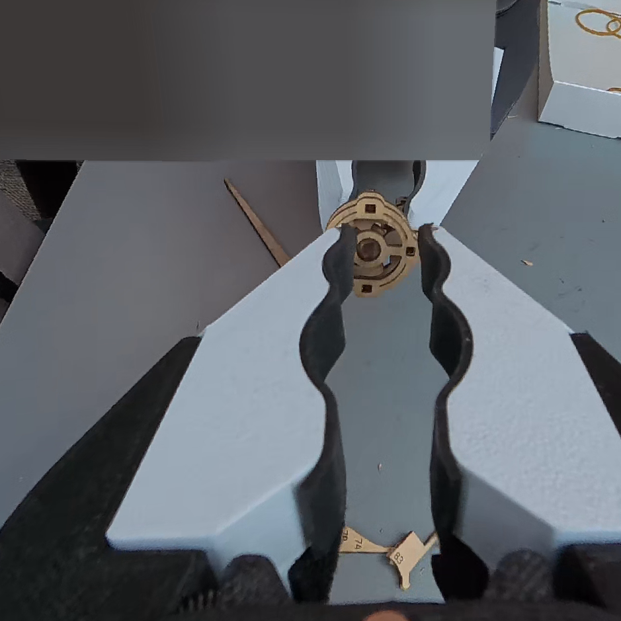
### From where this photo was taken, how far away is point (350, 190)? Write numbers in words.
one hundred ninety millimetres

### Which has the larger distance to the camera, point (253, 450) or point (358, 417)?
point (358, 417)

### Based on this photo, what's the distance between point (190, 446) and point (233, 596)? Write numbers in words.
twenty-three millimetres

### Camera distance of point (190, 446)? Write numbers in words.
eighty millimetres

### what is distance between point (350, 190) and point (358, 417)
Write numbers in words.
one hundred four millimetres

